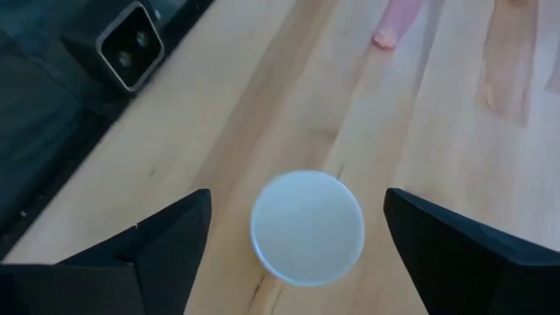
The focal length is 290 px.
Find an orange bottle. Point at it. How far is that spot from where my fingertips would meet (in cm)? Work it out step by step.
Where the fingertips would meet: pixel (305, 206), depth: about 10.9 cm
Orange bottle: pixel (307, 227), depth: about 10.6 cm
Forward = object depth - fingertip depth = 10.6 - 10.9 = -0.3 cm
Right of the fingertips: about 0.1 cm
Down from the fingertips: about 0.7 cm
Straight-line distance = sqrt(forward^2 + right^2 + down^2) = sqrt((-0.3)^2 + 0.1^2 + 0.7^2) = 0.8 cm
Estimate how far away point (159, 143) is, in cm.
18.8
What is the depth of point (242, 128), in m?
0.197
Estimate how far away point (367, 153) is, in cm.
19.6
